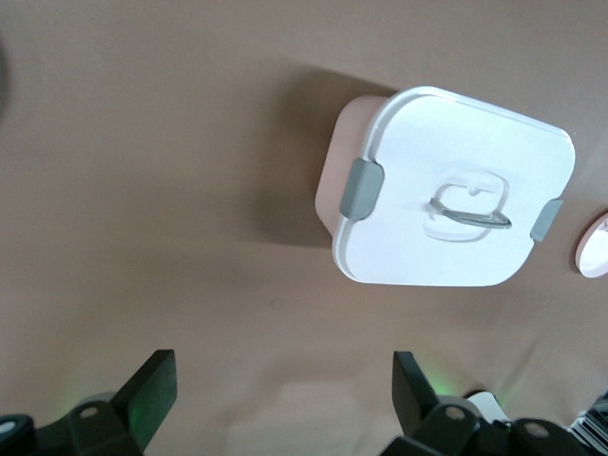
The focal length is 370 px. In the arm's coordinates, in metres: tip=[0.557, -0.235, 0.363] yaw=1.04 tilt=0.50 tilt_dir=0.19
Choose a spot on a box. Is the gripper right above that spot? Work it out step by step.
Box: at (456, 199)
Going straight down, the gripper lands at: (200, 165)
Error right in the picture ≈ 0.280 m
Error up in the picture ≈ -0.036 m
Picture right, in the arm's axes = (cos(yaw), sin(yaw)) = (cos(1.04), sin(1.04)) = (0.506, 0.862)
Picture up, in the arm's axes = (-sin(yaw), cos(yaw)) = (-0.862, 0.506)
Move = error right · picture right + error up · picture up = 0.280 · (0.506, 0.862) + (-0.036) · (-0.862, 0.506) = (0.173, 0.223) m
Target = tip + move = (0.557, -0.235) + (0.173, 0.223) = (0.730, -0.012) m
Length of the move = √(0.173² + 0.223²) = 0.282 m
Lined up (within 0.02 m)? 0.282 ≥ 0.02, so no
